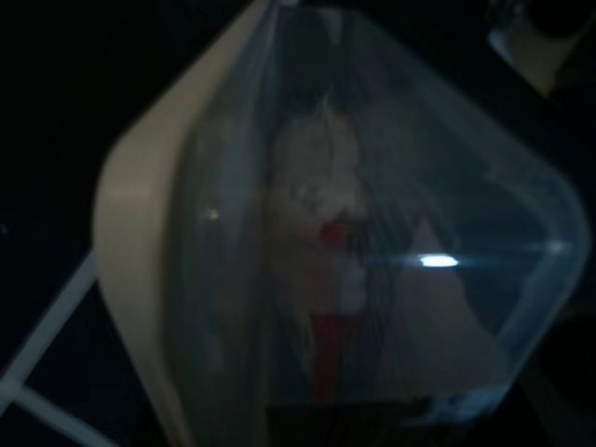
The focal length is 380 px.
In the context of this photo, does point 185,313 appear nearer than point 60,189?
Yes

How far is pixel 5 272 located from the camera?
51.6 cm

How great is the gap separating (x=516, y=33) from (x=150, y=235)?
704 millimetres

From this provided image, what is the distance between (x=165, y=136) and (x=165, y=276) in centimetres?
3.3

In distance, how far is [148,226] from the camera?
76 mm

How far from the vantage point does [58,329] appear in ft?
1.742

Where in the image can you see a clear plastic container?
[354,242]

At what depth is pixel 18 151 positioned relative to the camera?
50.0 centimetres

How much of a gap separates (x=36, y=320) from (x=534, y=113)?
0.822 meters

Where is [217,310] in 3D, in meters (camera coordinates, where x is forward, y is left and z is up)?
(0.138, 0.031, -0.032)

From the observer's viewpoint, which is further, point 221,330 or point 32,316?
point 32,316

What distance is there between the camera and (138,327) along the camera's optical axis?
0.260ft

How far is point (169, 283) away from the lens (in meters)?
0.085

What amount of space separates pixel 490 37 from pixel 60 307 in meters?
0.756

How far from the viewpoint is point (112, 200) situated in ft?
0.244

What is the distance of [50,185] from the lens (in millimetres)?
511

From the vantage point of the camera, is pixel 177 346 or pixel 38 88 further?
pixel 38 88

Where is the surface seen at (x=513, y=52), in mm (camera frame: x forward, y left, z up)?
(598, -338, 271)
